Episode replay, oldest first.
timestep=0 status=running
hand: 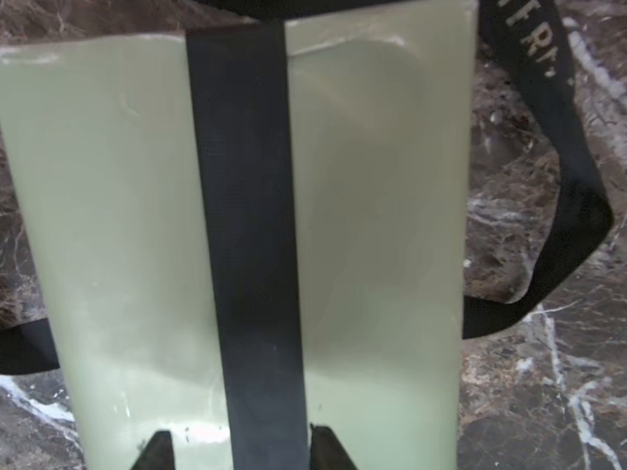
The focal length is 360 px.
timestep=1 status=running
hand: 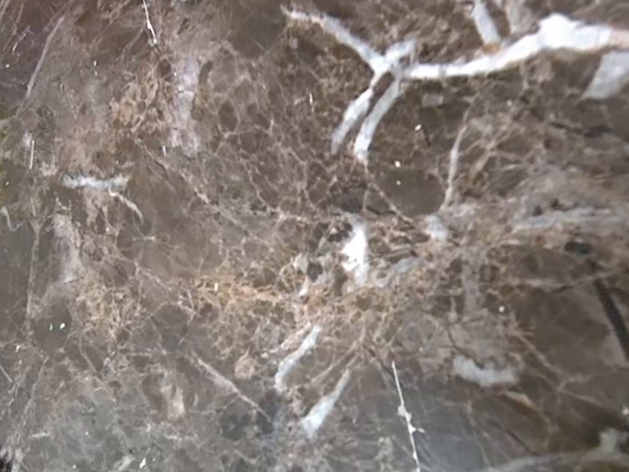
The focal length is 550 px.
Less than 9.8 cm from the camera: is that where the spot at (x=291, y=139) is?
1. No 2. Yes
1

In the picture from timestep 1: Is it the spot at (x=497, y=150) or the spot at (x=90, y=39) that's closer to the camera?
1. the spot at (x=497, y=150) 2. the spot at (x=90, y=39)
1

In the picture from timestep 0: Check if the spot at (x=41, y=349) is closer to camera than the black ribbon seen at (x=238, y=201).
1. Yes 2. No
2

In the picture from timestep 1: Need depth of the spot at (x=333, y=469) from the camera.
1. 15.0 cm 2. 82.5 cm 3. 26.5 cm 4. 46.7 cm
1

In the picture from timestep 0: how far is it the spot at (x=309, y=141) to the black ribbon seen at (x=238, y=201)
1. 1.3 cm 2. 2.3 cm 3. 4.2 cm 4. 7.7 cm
2

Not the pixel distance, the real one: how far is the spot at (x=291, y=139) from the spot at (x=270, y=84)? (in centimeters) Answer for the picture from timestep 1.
2.0 cm

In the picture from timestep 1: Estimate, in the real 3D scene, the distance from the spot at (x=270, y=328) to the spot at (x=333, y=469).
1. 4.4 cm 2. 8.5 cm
1

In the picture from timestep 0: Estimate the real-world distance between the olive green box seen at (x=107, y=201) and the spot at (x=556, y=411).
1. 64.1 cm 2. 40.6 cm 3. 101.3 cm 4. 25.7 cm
4

